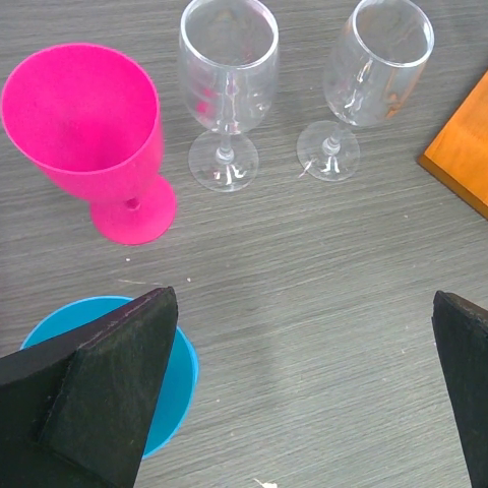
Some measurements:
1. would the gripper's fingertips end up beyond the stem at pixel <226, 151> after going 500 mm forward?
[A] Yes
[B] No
A
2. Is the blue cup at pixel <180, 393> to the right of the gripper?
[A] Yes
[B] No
B
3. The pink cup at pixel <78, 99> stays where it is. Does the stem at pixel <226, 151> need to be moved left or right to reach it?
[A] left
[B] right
A
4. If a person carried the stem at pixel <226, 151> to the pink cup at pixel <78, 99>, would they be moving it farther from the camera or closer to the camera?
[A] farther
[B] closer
B
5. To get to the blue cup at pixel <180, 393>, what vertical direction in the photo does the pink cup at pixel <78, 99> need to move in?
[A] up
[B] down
B
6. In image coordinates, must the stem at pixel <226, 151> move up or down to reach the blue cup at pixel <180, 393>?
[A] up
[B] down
B
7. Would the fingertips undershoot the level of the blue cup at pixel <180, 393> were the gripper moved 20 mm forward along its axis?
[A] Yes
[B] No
A
